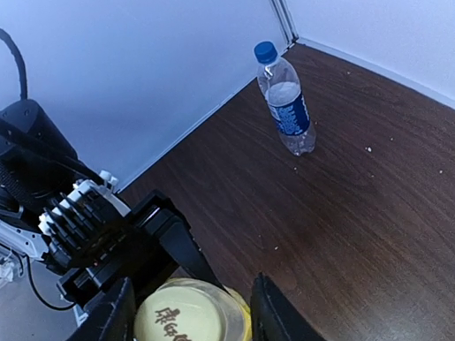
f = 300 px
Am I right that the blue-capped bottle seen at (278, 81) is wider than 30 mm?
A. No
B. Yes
B
